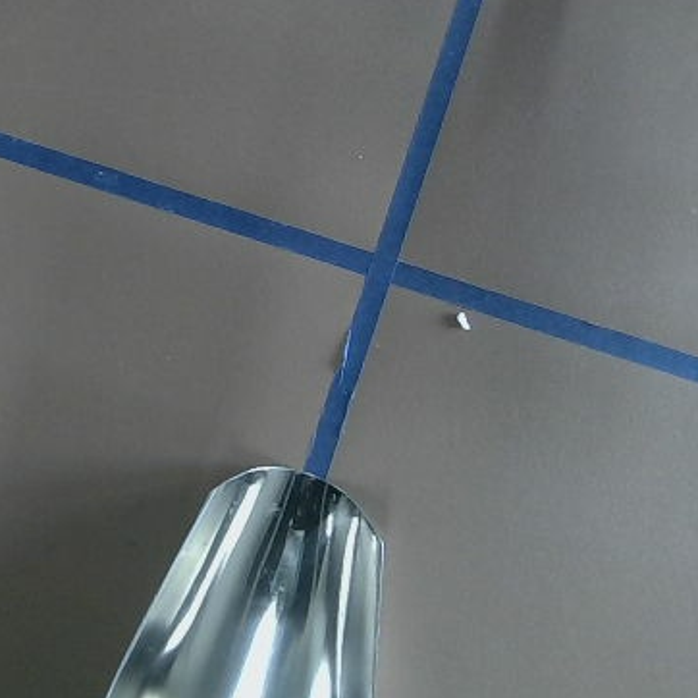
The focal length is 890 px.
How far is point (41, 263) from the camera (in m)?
0.365
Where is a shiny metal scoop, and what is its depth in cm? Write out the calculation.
Location: (249, 664)
Edge pixels: (149, 611), (376, 628)
Size in the image = sqrt((376 - 149)^2 + (628 - 611)^2) = 228 px
Actual size ≈ 8.7 cm
Distance = focal length * actual size / size in the image = 890 * 8.7 / 228 = 34.0 cm
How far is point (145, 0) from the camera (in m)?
0.372
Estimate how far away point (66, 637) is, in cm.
35.5
